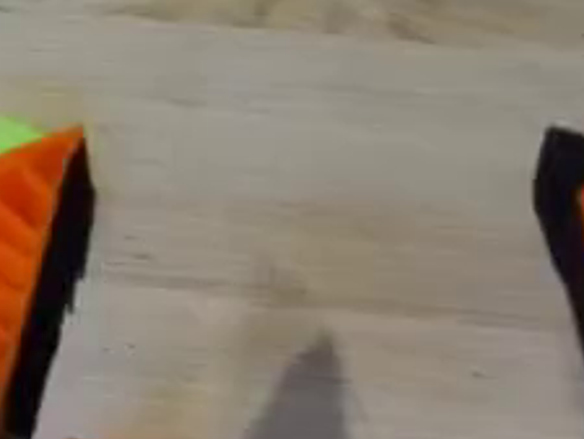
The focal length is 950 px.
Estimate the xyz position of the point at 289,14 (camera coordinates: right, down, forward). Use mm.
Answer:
(-1, -104, 473)

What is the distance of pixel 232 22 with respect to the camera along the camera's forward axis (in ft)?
1.555

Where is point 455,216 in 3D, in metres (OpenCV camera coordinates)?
(0.074, -0.002, 0.434)

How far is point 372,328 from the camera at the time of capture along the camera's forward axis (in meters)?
0.421

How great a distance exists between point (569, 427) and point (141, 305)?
0.624 ft

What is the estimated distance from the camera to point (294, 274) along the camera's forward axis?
431 mm

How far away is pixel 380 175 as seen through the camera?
443mm

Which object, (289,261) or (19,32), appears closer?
(289,261)

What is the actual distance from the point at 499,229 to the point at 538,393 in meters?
0.072

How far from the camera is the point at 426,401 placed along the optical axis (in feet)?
1.346

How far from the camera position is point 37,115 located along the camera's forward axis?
465 mm

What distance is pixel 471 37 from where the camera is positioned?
46.1 centimetres

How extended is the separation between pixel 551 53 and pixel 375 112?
92mm

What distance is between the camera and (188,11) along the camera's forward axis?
0.477m

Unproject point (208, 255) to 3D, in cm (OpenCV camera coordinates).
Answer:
(-3.8, 1.6, 43.7)

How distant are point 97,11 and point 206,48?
0.203 ft

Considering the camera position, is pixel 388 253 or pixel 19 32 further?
pixel 19 32

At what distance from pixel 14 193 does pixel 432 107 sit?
0.971ft

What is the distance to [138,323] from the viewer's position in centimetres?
43.0

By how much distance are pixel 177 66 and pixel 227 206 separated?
79 millimetres
